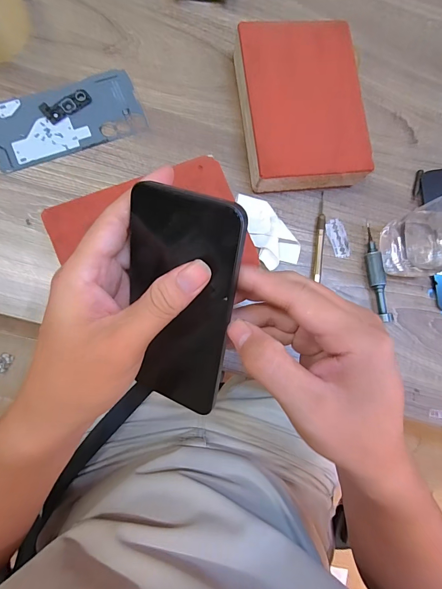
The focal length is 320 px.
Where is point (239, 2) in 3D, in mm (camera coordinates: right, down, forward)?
(21, -325, 362)

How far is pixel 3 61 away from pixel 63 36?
6.5 cm

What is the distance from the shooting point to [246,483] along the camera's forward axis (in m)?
0.368

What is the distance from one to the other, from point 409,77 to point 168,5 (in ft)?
0.935

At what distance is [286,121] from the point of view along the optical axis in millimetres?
313

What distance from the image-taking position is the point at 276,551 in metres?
0.284

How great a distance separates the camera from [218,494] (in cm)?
33.1

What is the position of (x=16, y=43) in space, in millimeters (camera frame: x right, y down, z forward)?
(-203, -250, 322)

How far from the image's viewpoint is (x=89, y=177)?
323 mm

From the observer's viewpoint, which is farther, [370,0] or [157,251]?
[370,0]

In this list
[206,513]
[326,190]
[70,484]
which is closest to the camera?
[206,513]

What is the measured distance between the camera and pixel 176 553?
27.9 centimetres

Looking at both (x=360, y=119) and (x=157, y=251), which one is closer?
(x=157, y=251)

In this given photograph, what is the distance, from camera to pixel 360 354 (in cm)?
17.6

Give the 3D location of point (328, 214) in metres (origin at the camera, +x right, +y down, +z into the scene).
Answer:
(0.115, -0.085, 0.346)

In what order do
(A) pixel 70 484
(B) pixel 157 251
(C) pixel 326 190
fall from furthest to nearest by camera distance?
(A) pixel 70 484 > (C) pixel 326 190 > (B) pixel 157 251

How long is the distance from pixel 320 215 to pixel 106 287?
236mm

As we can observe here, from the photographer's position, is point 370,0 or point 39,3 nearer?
point 39,3

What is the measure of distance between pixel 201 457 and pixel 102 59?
0.448 m

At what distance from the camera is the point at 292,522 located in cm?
35.0

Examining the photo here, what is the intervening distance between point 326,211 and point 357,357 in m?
0.213

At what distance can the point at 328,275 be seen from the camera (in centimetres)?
34.0

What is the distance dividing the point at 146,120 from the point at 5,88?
138 mm
